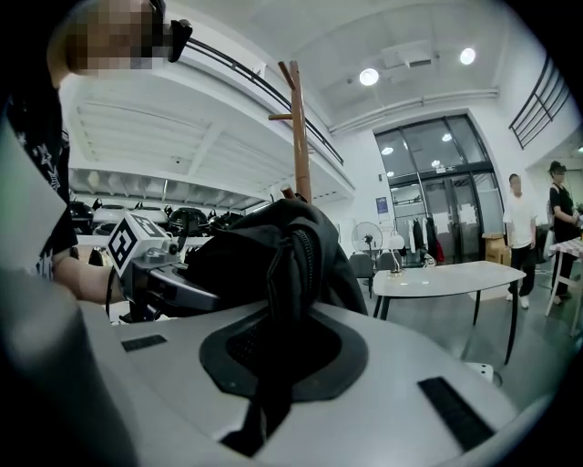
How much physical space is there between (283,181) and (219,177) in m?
1.522

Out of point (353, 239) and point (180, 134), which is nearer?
point (180, 134)

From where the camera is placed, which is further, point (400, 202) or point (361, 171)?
point (361, 171)

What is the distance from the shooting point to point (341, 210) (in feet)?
14.504

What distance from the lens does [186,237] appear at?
0.774m

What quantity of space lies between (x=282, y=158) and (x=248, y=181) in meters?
1.175

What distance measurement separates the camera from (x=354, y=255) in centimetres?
221.4

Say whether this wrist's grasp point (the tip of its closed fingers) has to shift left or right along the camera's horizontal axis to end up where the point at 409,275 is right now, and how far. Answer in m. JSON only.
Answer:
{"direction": "right", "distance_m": 1.045}

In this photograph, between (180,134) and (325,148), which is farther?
(325,148)

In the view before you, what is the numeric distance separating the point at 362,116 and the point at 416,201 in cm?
315.4

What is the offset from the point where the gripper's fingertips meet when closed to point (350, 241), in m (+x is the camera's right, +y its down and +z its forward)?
(1.735, 0.251, 3.823)

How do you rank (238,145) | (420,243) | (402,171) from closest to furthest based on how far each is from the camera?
1. (238,145)
2. (420,243)
3. (402,171)

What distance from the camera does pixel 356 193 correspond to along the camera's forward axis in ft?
13.479

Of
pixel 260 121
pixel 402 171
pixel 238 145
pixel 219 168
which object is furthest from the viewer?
pixel 402 171

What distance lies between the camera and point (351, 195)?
4042 mm

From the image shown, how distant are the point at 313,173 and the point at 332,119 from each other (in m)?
3.135

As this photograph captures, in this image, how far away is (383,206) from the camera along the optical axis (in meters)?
3.632

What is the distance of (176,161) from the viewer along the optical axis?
1891mm

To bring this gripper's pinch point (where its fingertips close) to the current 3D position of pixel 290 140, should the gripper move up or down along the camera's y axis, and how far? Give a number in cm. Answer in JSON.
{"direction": "up", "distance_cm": 132.5}

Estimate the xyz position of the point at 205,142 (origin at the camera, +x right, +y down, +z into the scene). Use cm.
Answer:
(-123.4, -125.3, 156.3)

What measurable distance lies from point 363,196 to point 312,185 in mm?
1661

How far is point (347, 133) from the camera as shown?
13.684 feet

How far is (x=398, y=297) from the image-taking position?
2.268 feet

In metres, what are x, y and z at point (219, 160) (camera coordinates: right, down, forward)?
(-1.330, -1.288, 2.162)

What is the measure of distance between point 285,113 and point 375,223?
3.671m

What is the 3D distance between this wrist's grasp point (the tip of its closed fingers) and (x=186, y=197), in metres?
1.522

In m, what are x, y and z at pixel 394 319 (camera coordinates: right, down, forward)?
(1.355, 1.173, 1.384)
